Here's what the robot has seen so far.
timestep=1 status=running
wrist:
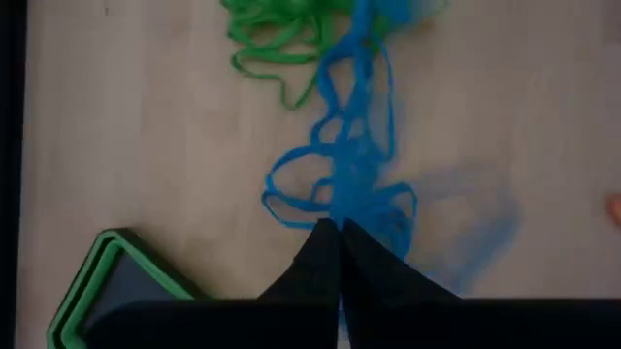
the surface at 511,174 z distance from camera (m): 0.177
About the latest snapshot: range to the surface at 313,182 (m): 0.205
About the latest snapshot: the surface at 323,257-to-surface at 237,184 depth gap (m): 0.145
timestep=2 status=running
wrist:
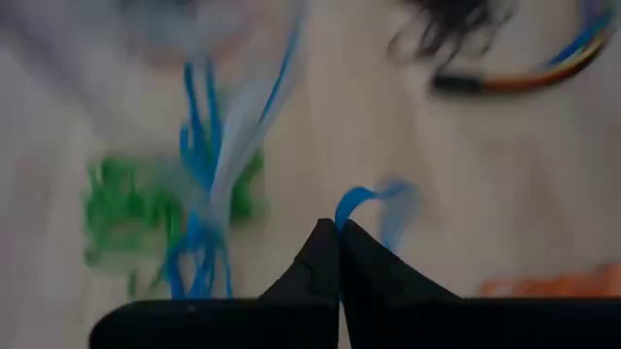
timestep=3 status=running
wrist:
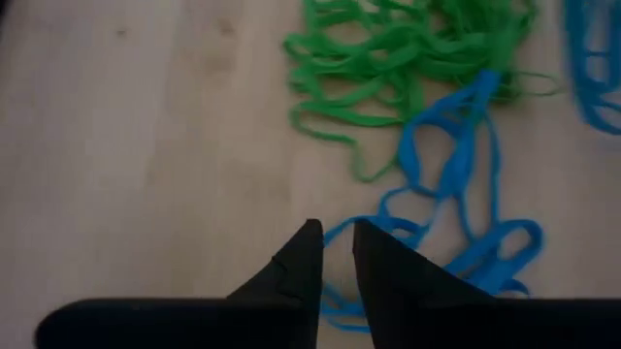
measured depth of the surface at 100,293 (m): 0.167
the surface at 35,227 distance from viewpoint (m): 0.179
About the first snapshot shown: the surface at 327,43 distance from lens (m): 0.203
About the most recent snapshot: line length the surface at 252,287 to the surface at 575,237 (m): 0.171
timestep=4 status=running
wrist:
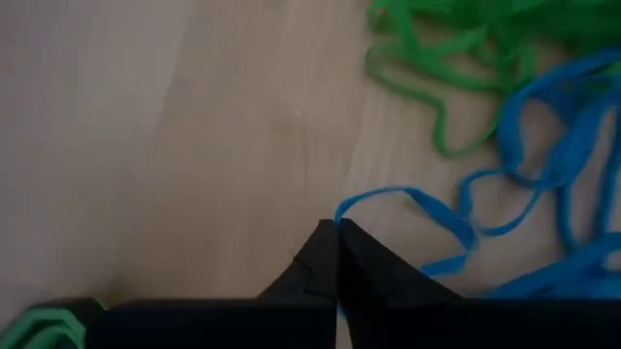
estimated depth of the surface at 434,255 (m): 0.129
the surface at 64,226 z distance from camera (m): 0.131
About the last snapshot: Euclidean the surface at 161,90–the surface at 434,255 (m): 0.137
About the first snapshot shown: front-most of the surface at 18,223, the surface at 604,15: surface at 604,15
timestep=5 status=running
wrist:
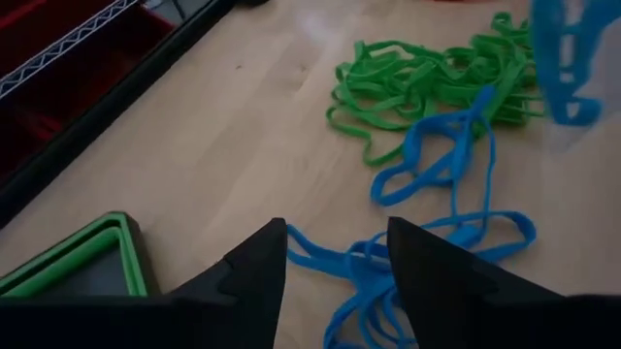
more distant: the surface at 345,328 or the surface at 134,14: surface at 134,14
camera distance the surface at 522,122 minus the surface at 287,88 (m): -0.079
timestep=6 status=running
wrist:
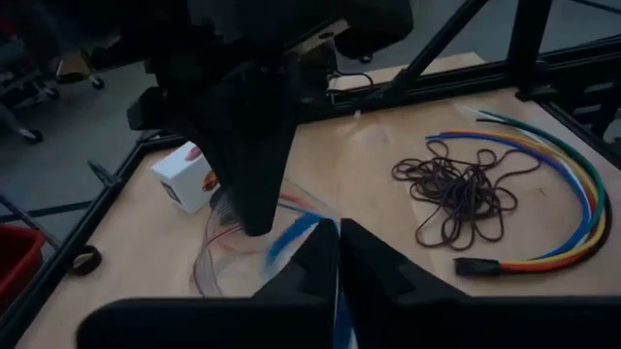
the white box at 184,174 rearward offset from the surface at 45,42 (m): 0.323
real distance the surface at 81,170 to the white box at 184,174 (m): 2.173
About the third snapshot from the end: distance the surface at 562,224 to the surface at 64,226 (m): 0.208
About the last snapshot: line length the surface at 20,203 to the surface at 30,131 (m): 1.115
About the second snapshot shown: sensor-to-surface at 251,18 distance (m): 0.321
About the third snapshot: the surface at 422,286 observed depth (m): 0.062
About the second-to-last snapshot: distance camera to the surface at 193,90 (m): 0.299
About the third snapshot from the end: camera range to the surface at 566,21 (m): 0.130
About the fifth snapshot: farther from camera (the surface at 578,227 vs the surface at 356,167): surface at 356,167
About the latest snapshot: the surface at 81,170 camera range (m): 2.104
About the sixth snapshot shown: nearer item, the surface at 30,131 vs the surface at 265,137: surface at 265,137
